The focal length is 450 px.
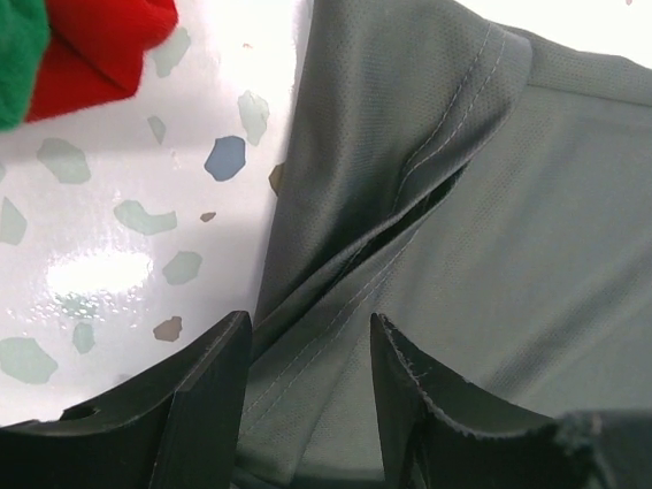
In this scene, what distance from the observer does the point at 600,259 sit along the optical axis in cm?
19.7

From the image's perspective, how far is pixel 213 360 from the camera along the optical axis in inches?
3.92

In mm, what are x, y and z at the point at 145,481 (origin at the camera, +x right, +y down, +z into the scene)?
(-25, 33, 62)

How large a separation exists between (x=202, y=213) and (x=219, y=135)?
0.087 ft

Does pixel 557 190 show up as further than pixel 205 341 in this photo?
Yes

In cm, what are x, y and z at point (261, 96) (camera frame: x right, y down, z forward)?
(-2.1, -4.8, 14.6)

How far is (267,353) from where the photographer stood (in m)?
0.17

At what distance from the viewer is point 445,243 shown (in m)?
0.17

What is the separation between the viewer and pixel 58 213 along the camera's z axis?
5.55 inches

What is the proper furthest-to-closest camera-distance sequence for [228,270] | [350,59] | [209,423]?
[228,270], [350,59], [209,423]

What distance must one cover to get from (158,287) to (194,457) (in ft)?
0.27

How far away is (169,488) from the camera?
0.233 feet

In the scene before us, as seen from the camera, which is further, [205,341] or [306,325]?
[306,325]

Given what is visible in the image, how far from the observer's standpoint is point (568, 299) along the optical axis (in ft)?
0.65

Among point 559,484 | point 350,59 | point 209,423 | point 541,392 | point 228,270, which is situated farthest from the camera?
point 541,392

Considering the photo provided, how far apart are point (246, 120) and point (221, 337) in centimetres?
7.2

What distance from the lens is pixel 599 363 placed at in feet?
0.70

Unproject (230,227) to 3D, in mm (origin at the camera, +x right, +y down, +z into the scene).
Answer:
(-33, -6, 155)

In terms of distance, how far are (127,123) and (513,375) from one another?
18.8 centimetres

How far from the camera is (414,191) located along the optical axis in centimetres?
15.4

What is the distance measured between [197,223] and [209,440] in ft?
0.26

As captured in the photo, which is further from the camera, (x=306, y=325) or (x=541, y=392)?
(x=541, y=392)

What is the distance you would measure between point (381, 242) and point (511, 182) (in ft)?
0.20
